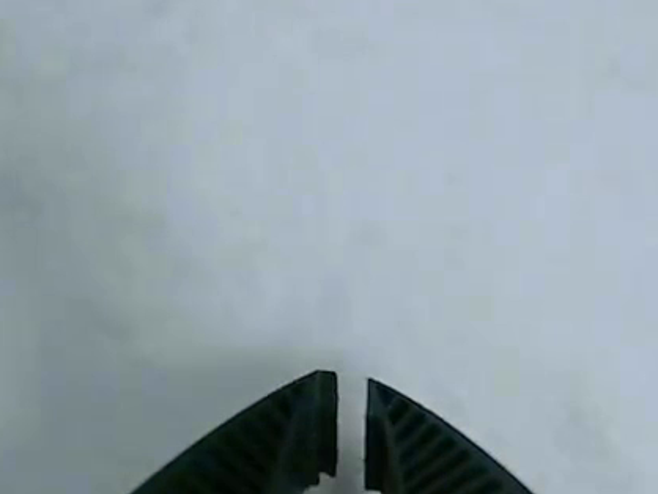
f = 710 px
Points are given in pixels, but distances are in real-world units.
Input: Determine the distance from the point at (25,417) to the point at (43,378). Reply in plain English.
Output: 0.9 centimeters or so.
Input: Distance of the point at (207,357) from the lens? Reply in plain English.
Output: 15.8 centimeters or so.
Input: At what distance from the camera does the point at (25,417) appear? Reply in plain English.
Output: 16.0 centimeters.
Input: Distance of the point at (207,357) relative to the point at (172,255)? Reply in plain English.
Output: That's roughly 2.4 centimeters.
